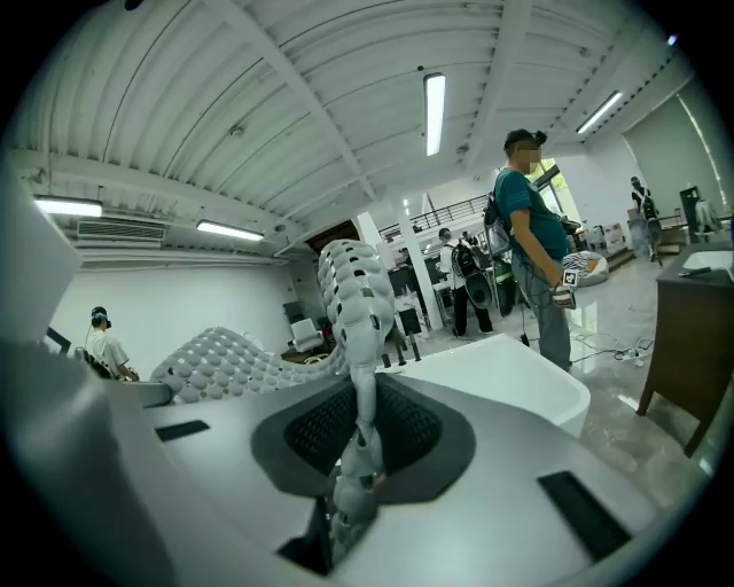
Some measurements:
**Question:** Does this frame include the tub? Answer in JSON.
**Answer:** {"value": true}

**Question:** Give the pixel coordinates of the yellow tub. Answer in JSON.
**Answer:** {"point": null}

**Question:** Guess how far the spot at pixel (250, 222) is from the lens. Use feet. Answer in JSON.
**Answer:** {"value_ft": 8.6}

